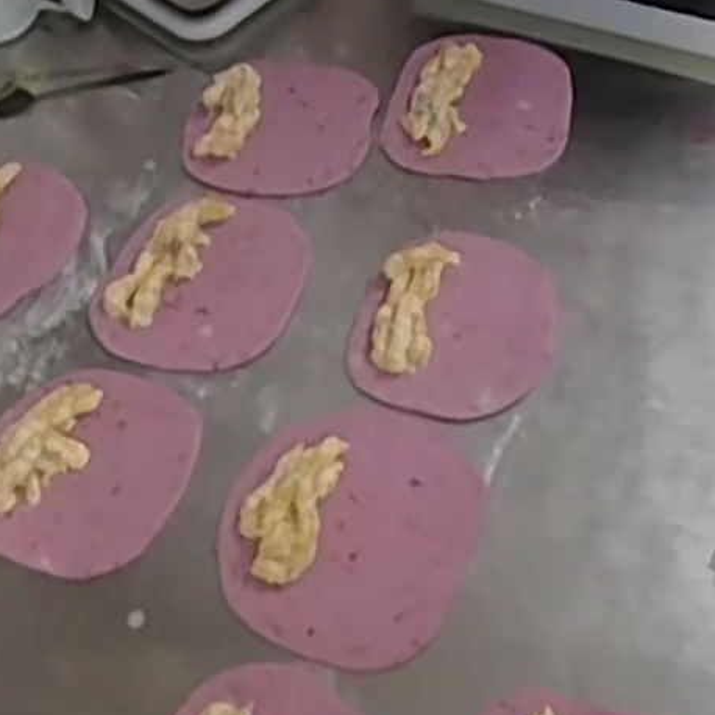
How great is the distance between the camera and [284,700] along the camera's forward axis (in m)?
0.610

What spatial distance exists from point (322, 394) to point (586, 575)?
0.198 metres

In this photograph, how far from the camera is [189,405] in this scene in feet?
2.325

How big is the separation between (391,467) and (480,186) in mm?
229

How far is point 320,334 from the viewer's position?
2.374ft

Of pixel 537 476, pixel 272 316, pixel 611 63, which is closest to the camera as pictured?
pixel 537 476

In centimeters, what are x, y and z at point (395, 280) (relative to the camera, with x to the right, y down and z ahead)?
(2.5, -5.1, 72.7)

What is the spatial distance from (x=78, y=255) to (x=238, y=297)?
12.3 centimetres

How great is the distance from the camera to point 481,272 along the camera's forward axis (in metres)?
0.732

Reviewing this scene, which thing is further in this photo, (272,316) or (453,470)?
(272,316)

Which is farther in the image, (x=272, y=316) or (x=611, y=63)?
(x=611, y=63)

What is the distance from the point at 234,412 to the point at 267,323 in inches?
2.56

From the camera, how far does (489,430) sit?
0.679 metres

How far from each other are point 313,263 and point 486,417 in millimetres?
165

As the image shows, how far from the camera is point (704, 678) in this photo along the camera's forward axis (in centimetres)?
57.9

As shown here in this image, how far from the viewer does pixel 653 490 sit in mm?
642

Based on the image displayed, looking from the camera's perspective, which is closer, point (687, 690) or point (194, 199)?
point (687, 690)

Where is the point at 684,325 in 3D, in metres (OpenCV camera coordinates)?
(0.211, -0.020, 0.697)

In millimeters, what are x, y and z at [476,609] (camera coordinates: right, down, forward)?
(65, 136, 610)

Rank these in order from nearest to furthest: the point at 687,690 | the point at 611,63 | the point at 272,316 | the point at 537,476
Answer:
the point at 687,690 < the point at 537,476 < the point at 272,316 < the point at 611,63

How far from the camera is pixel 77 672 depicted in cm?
63.0

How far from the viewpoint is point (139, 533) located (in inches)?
26.40

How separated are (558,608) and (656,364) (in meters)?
0.171
